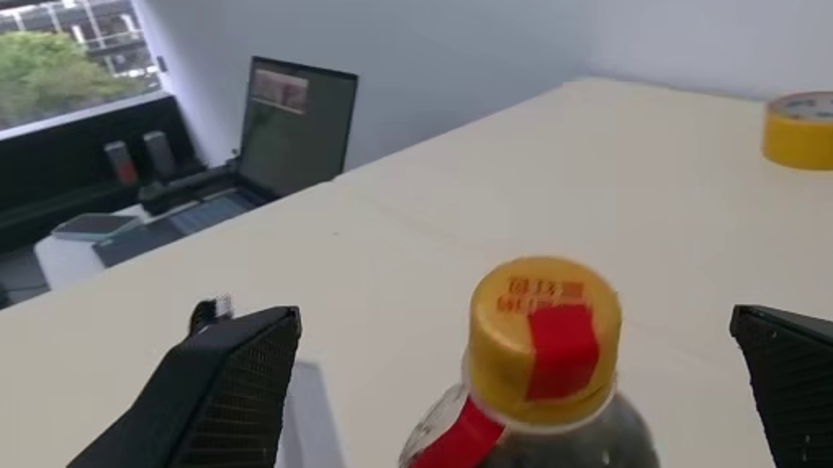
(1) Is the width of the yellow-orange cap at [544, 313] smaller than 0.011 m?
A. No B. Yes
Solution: A. No
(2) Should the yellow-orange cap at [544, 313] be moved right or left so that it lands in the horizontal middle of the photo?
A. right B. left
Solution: B. left
